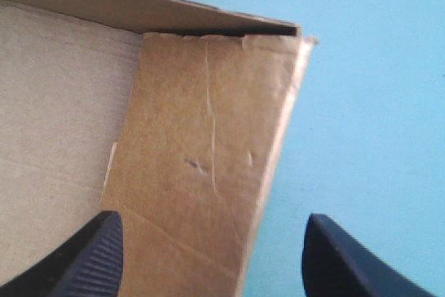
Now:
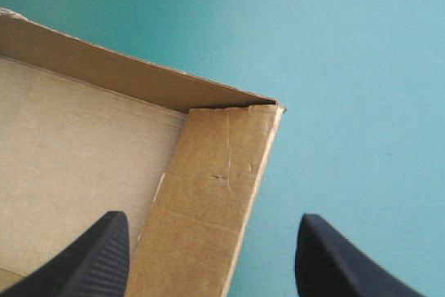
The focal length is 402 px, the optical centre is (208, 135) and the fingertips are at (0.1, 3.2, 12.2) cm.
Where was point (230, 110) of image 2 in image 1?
[209, 41]
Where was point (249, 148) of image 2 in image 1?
[247, 120]
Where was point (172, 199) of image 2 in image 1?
[129, 189]
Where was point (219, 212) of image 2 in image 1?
[200, 229]
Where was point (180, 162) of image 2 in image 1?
[136, 128]
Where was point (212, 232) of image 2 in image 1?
[192, 262]
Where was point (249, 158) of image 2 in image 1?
[248, 141]
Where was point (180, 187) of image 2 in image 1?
[139, 171]
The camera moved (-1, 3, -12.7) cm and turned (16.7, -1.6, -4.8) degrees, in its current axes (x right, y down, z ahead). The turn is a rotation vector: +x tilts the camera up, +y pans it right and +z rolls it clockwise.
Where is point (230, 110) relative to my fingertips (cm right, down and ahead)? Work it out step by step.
In image 1: (209, 41)
Lens distortion: small
Without the rotation = (209, 41) rotated by (-16.7, 1.6, 4.8) degrees = (223, 161)
Shift in y = 161 - 110 = 51 px
Pixels from centre = 161 - 135 = 26 px
Depth = (focal length * move down - pixels from centre * move ahead) / shift = (402 * 3 - 26 * (-12.7)) / 51 = (1206 - (-330.2)) / 51 = 1536.2 / 51 = 30.1 cm
Right of the camera = (x - centre x) * depth / focal length = (230 - 208) * 30.1 / 402 = 1.6 cm
Down from the camera = (y - centre y) * depth / focal length = (110 - 135) * 30.1 / 402 = -1.9 cm
Offset = (right, down, depth) - fingertips = (1.6, -1.9, 30.1) - (0.1, 3.2, 12.2) = (1.5, -5.1, 17.9) cm
Between the fingers? no
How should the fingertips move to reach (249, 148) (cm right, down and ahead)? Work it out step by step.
In image 1: (247, 120)
Lens distortion: small
Without the rotation = (247, 120) rotated by (-16.7, 1.6, 4.8) degrees = (256, 243)
Shift in y = 243 - 148 = 95 px
Pixels from centre = 243 - 135 = 108 px
Depth = (focal length * move down - pixels from centre * move ahead) / shift = (402 * 3 - 108 * (-12.7)) / 95 = (1206 - (-1371.6)) / 95 = 2577.6 / 95 = 27.1 cm
Right of the camera = (x - centre x) * depth / focal length = (249 - 208) * 27.1 / 402 = 2.8 cm
Down from the camera = (y - centre y) * depth / focal length = (148 - 135) * 27.1 / 402 = 0.9 cm
Offset = (right, down, depth) - fingertips = (2.8, 0.9, 27.1) - (0.1, 3.2, 12.2) = (2.7, -2.3, 14.9) cm
Between the fingers? no
